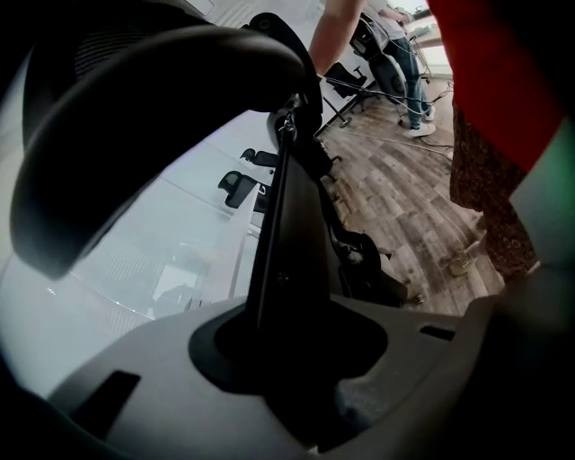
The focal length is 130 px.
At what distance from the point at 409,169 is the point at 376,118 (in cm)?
129.8

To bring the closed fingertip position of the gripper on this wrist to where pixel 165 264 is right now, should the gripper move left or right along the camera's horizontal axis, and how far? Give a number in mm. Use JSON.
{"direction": "left", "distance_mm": 900}

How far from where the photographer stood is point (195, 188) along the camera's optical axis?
48.62 inches

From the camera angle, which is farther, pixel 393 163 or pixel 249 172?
pixel 249 172

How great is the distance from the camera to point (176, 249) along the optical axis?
2.896ft

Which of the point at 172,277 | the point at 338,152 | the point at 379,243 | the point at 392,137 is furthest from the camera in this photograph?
the point at 338,152

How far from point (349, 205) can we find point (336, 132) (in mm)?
1857

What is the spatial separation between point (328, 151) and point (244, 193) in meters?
1.74

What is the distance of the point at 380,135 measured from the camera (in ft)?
4.33

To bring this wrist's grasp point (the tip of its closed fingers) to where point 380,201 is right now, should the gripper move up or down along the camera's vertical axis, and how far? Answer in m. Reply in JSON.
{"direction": "up", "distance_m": 0.291}

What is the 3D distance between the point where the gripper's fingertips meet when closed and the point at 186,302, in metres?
1.06

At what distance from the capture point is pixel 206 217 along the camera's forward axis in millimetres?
1172

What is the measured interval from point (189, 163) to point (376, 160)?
2.17 metres

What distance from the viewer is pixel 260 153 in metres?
1.77

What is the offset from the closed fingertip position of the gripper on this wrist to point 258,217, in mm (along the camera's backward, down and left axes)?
(-1323, -166, 319)

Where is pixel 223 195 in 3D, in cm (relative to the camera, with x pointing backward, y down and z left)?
(-142.9, -37.3, 72.4)

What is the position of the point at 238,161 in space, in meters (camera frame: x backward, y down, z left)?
(-1.988, -1.083, 0.785)

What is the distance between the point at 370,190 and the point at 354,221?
351mm

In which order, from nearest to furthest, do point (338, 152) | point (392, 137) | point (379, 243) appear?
point (379, 243), point (392, 137), point (338, 152)

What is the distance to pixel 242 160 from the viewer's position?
1.99 metres

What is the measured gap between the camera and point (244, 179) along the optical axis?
1.37 m

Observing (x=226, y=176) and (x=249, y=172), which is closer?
(x=226, y=176)

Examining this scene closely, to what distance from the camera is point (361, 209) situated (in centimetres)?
119.1

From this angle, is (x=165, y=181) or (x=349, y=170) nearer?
(x=165, y=181)

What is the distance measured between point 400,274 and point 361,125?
2.23 meters

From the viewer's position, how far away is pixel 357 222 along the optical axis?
3.889 ft

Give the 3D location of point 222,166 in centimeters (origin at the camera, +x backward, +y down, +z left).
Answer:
(-168.4, -85.7, 90.0)
